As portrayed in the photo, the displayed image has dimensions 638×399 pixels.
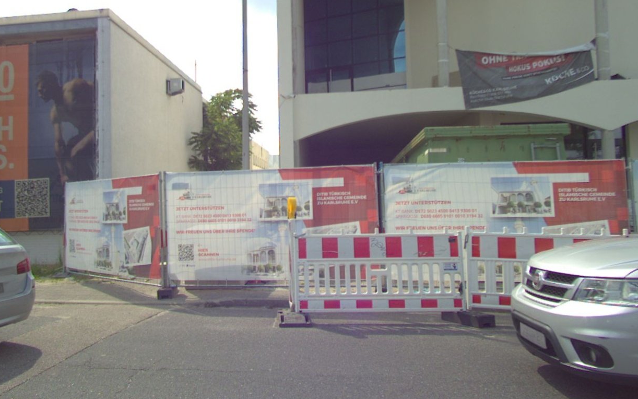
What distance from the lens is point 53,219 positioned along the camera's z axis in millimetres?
15664

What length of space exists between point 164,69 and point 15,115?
6.69 meters

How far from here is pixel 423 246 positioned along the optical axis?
6793 millimetres

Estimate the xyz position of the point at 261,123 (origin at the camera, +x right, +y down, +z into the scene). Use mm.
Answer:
(-3209, -4132, 28928)

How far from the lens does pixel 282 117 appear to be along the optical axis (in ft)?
49.6

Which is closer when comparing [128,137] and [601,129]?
[601,129]

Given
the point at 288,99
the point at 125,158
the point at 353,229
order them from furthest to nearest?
the point at 125,158 → the point at 288,99 → the point at 353,229

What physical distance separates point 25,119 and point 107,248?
9.09 m

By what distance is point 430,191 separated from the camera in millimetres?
8146

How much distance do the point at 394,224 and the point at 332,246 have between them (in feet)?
4.66

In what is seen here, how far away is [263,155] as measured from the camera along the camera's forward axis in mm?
63444

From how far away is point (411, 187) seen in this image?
812cm

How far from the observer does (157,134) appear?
19.7m

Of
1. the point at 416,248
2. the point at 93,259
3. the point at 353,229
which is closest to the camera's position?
the point at 416,248

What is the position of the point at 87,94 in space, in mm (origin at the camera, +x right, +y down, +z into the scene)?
(-7331, -3218, 15578)

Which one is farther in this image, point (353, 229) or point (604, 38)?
point (604, 38)

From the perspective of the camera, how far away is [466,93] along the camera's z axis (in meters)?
15.3

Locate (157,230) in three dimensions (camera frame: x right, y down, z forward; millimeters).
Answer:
(-2650, 506, 8333)

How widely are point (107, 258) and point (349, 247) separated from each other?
503 centimetres

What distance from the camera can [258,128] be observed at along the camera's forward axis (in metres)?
28.4

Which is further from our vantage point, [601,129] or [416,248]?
[601,129]

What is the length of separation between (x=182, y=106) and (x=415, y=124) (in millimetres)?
10598

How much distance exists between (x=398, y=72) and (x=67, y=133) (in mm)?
12461
